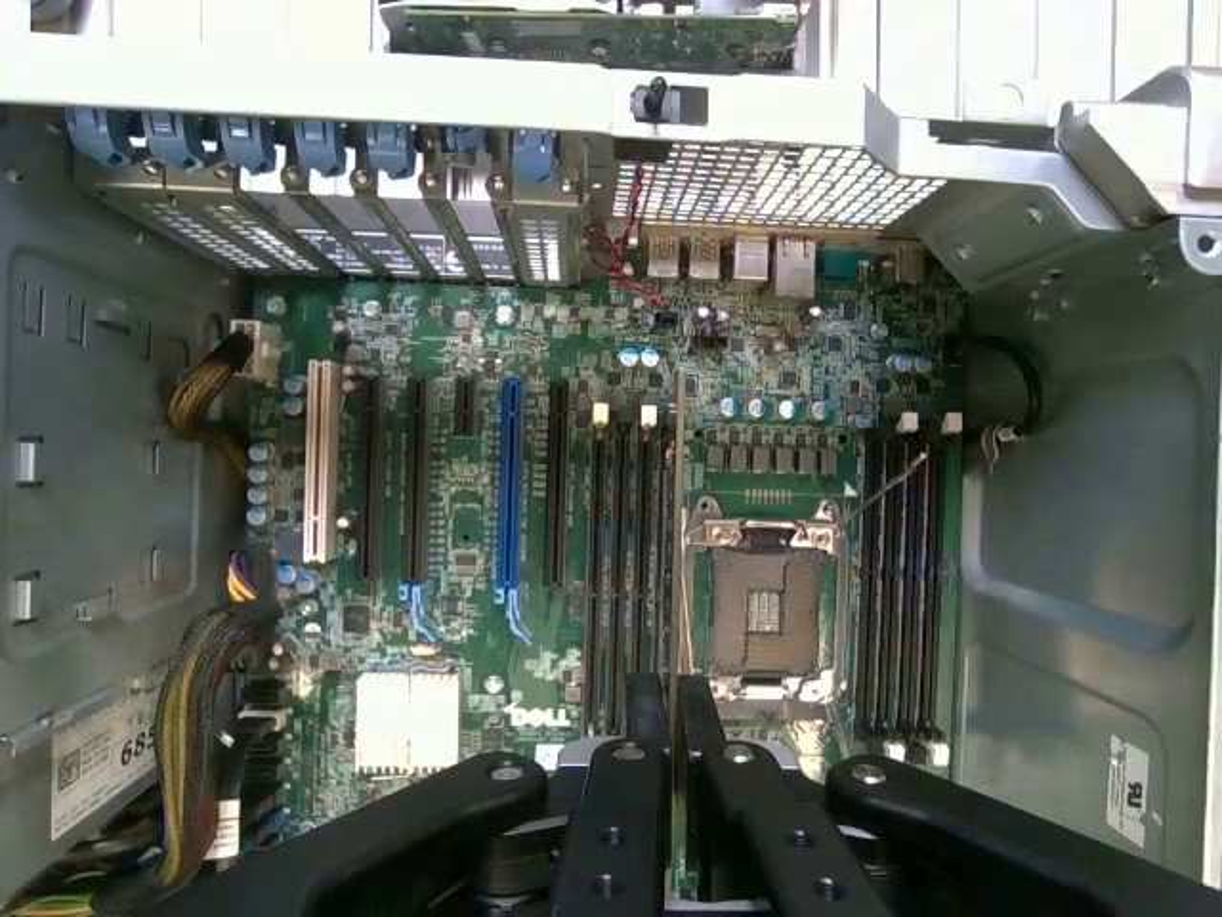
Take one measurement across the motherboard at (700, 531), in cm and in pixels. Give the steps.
Actual size ≈ 30.7 cm
Edge pixels: (274, 555), (954, 517)
Apparent size = √((954 − 274)² + (555 − 517)²) = 681 px
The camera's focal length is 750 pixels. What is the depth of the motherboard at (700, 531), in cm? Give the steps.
Distance = focal length × actual size ÷ apparent size = 750 × 30.7 ÷ 681 = 33.8 cm
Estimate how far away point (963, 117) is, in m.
0.21
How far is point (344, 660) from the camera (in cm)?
33.4
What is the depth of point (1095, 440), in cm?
26.4
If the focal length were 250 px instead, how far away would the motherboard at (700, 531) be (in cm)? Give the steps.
Distance = focal length × actual size ÷ apparent size = 250 × 30.7 ÷ 681 = 11.3 cm
